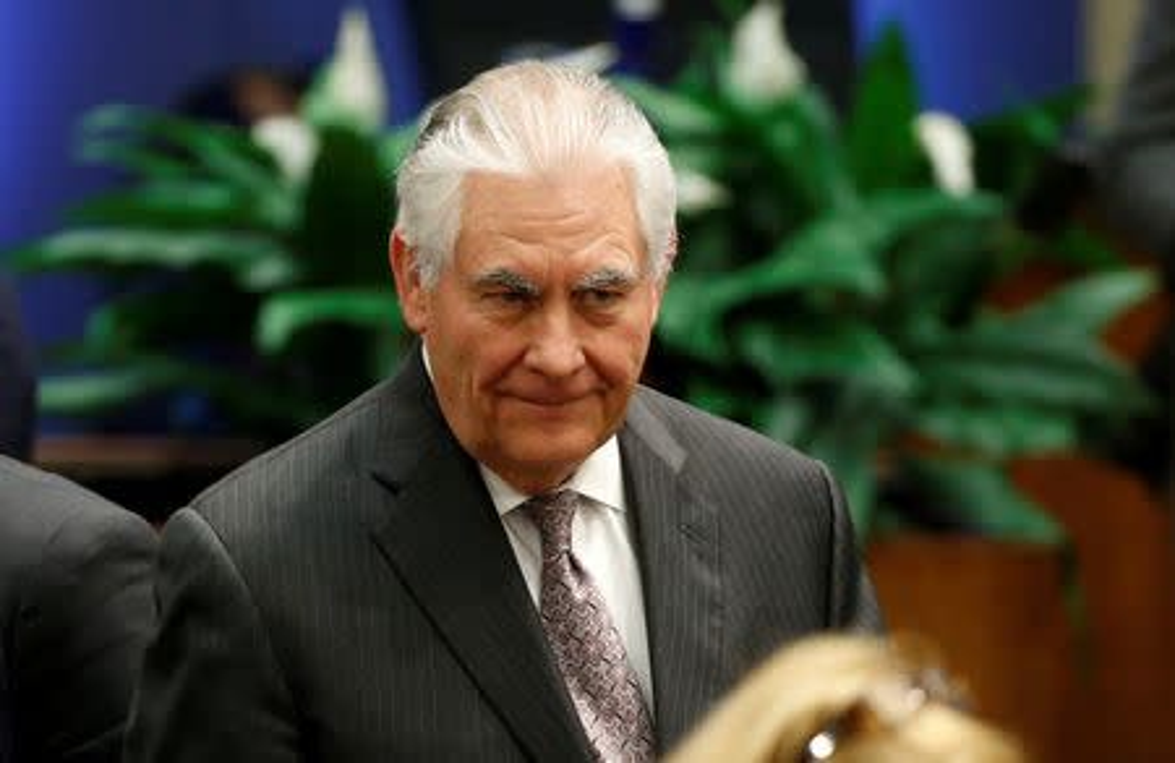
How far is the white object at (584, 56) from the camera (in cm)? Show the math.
Edge pixels: (551, 61), (614, 44)
Real span: about 14.2 cm
Apparent span = sqrt((614 - 551)^2 + (61 - 44)^2) = 65 px
Focal length: about 5650 px
Distance = focal length * real span / apparent span = 5650 * 14.2 / 65 = 1234.3 cm
